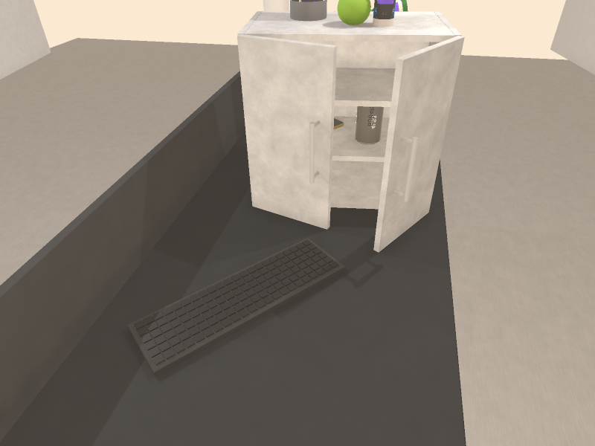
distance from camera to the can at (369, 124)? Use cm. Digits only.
105.7
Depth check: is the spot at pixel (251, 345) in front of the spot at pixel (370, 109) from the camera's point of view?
Yep
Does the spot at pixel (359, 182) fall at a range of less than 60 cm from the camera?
Nope
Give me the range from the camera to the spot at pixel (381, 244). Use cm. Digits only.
97.0
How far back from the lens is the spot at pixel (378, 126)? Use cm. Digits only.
106.9
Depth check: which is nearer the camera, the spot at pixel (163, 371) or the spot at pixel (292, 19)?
spot at pixel (163, 371)
